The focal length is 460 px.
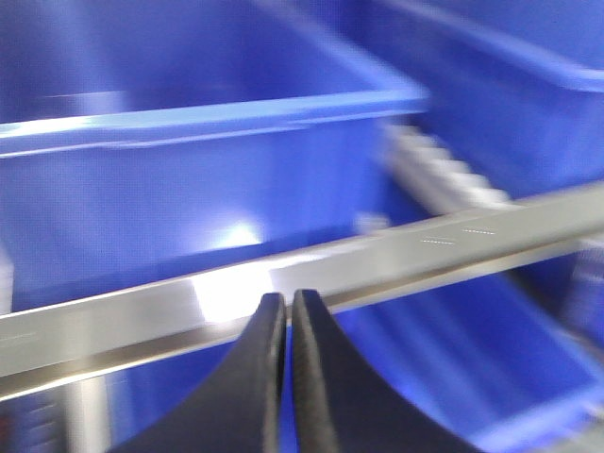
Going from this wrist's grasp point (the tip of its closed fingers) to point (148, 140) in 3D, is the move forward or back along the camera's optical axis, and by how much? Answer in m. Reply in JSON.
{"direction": "forward", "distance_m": 0.199}

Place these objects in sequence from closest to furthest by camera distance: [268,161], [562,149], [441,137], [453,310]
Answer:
[268,161]
[562,149]
[441,137]
[453,310]

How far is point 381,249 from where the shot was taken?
1.586ft

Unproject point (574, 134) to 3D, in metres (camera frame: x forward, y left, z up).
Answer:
(0.507, -0.306, 0.077)

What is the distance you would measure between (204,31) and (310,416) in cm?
69.9

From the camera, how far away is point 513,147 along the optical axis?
569 mm

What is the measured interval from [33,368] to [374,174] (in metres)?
0.338

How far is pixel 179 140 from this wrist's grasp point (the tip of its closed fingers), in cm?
23.6

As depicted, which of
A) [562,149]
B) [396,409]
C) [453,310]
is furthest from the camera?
[453,310]

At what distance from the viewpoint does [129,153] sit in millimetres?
324

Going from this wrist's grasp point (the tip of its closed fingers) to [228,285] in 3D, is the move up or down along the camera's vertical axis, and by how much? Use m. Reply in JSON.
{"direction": "down", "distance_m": 0.043}

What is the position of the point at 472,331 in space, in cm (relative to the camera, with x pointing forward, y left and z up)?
(97.1, -37.5, -26.1)

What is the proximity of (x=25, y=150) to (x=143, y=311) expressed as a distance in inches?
6.70

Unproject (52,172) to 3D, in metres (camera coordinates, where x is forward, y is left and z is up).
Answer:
(0.318, 0.161, 0.023)

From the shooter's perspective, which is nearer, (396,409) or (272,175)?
(396,409)

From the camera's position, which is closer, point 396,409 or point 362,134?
point 396,409

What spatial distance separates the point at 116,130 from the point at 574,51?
1.690ft

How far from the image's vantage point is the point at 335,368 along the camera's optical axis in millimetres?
81

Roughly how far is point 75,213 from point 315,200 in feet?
0.664

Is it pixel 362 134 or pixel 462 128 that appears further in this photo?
pixel 462 128

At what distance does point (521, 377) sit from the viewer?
0.901m

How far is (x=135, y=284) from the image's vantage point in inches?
16.09

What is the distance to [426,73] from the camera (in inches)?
26.46

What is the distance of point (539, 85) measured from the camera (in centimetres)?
51.1

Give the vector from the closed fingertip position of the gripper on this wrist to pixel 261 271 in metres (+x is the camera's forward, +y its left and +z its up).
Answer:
(0.318, 0.028, -0.032)

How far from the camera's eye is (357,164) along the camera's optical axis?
423 mm
